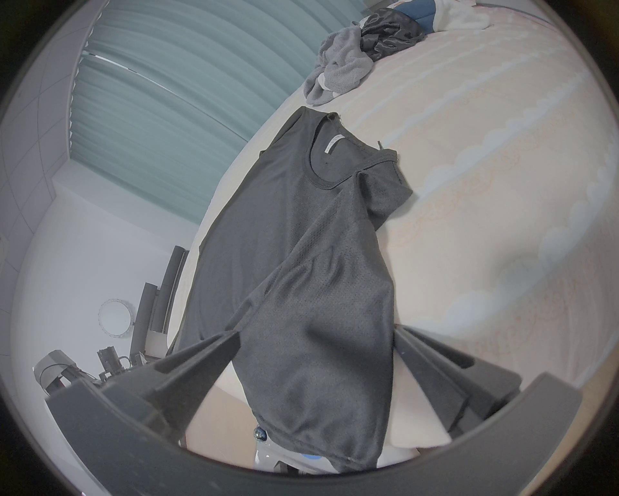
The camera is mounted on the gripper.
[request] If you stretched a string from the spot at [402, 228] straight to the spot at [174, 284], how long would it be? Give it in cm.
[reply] 253.3 centimetres.
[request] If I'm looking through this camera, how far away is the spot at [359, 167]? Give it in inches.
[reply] 5.5 inches.
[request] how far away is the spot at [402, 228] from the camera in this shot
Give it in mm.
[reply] 99 millimetres.
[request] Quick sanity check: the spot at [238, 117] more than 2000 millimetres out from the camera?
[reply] No.
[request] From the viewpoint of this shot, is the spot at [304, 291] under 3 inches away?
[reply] No.
